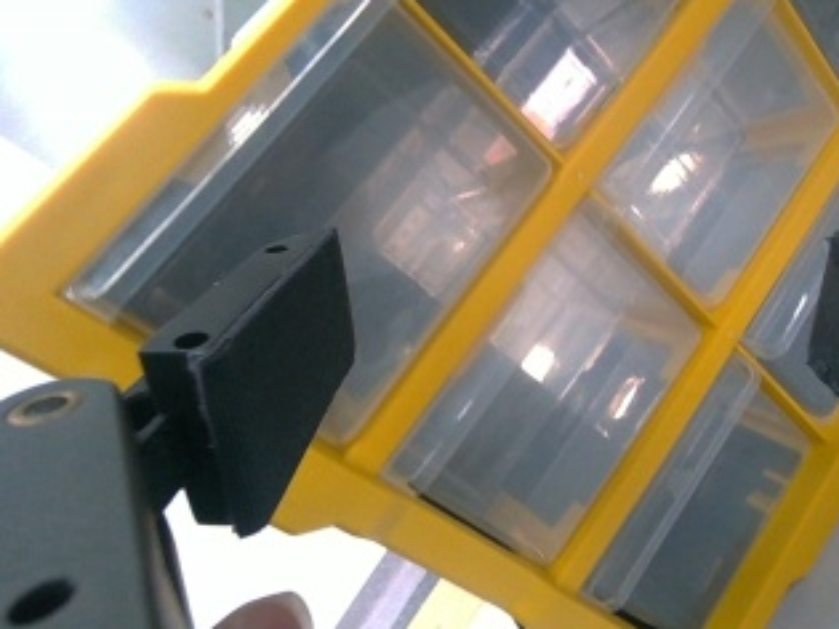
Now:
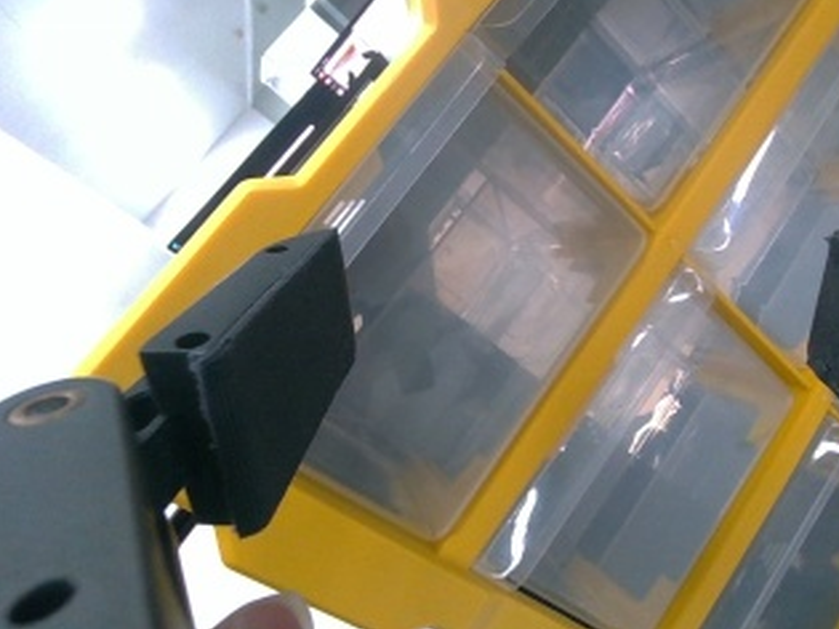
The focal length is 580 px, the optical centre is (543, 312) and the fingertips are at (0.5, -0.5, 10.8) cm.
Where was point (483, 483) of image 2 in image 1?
[387, 396]
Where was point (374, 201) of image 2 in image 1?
[274, 108]
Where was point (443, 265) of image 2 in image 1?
[346, 183]
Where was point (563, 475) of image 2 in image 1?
[465, 396]
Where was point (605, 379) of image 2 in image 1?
[509, 307]
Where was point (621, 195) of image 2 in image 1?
[528, 127]
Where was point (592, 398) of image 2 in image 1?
[495, 324]
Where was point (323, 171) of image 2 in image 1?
[228, 78]
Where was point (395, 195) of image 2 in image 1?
[296, 104]
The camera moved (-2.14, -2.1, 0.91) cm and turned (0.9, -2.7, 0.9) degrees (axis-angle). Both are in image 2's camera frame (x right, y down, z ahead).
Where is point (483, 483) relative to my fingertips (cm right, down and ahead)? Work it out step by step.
Same point in image 1: (387, 396)
Lens distortion: small
Without the rotation = (387, 396) rotated by (-0.9, 2.7, -0.9) degrees = (417, 407)
Parallax in y = 407 - 483 = -76 px
Pixels from centre = 407 - 312 = 95 px
Depth = (focal length * move down - pixels from centre * move ahead) / parallax = (580 * (-2.1) - 95 * 0.91) / (-76) = (-1218 - 86.45) / (-76) = -1304.45 / (-76) = 17.2 cm
Right of the camera = (x - centre x) * depth / focal length = (483 - 543) * 17.2 / 580 = -1.8 cm
Down from the camera = (y - centre y) * depth / focal length = (483 - 312) * 17.2 / 580 = 5.1 cm
From the fingertips = (right, down, depth) - fingertips = (-1.8, 5.1, 17.2) - (0.5, -0.5, 10.8) = (-2.3, 5.6, 6.4) cm
Between the fingers? no
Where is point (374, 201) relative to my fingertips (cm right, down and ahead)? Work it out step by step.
Same point in image 1: (274, 108)
Lens distortion: small
Without the rotation = (274, 108) rotated by (-0.9, 2.7, -0.9) degrees = (305, 126)
Parallax in y = 126 - 201 = -75 px
Pixels from centre = 126 - 312 = -186 px
Depth = (focal length * move down - pixels from centre * move ahead) / parallax = (580 * (-2.1) - (-186) * 0.91) / (-75) = (-1218 - (-169.26)) / (-75) = -1048.74 / (-75) = 14.0 cm
Right of the camera = (x - centre x) * depth / focal length = (374 - 543) * 14.0 / 580 = -4.1 cm
Down from the camera = (y - centre y) * depth / focal length = (201 - 312) * 14.0 / 580 = -2.7 cm
From the fingertips = (right, down, depth) - fingertips = (-4.1, -2.7, 14.0) - (0.5, -0.5, 10.8) = (-4.6, -2.2, 3.2) cm
Between the fingers? no
